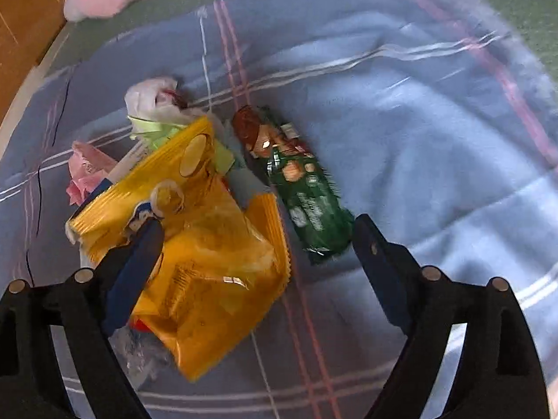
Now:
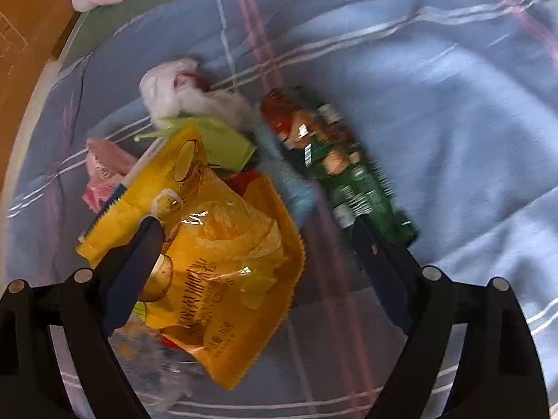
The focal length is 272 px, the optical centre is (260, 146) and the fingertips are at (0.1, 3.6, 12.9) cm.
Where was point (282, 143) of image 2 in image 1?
[248, 152]
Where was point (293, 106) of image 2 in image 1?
[259, 121]
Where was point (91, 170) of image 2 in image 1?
[74, 168]
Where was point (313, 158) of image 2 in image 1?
[274, 167]
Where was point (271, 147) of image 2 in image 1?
[240, 157]
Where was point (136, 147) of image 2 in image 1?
[117, 152]
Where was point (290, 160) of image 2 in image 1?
[254, 168]
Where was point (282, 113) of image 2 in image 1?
[249, 126]
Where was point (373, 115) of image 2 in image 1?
[330, 135]
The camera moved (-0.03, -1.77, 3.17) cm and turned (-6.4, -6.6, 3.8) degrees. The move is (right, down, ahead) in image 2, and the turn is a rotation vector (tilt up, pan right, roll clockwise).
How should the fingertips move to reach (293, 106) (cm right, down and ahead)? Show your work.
In image 1: (259, 121)
Lens distortion: small
Without the rotation = (259, 121) rotated by (6.4, 6.6, -3.8) degrees = (288, 89)
Parallax in y = 89 - 106 = -17 px
Pixels from centre = 89 - 146 = -57 px
Depth = (focal length × move down - pixels from centre × move ahead) / parallax = (272 × (-1.77) - (-57) × 3.17) / (-17) = (-481.44 - (-180.69)) / (-17) = -300.75 / (-17) = 17.7 cm
Right of the camera = (x - centre x) × depth / focal length = (293 - 260) × 17.7 / 272 = 2.1 cm
Down from the camera = (y - centre y) × depth / focal length = (106 - 146) × 17.7 / 272 = -2.6 cm
From the fingertips = (right, down, depth) - fingertips = (2.1, -2.6, 17.7) - (0.1, 3.6, 12.9) = (2.0, -6.2, 4.8) cm
Between the fingers? no
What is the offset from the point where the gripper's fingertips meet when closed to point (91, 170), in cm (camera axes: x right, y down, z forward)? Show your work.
In image 1: (74, 168)
Lens distortion: too large to triangulate
Depth by eye ≈ 23.3 cm
Right of the camera ≈ -16.9 cm
Down from the camera ≈ 2.4 cm
From the fingertips = (right, down, depth) - fingertips = (-16.9, 2.4, 23.3) - (0.1, 3.6, 12.9) = (-17.0, -1.2, 10.4) cm
Between the fingers? no
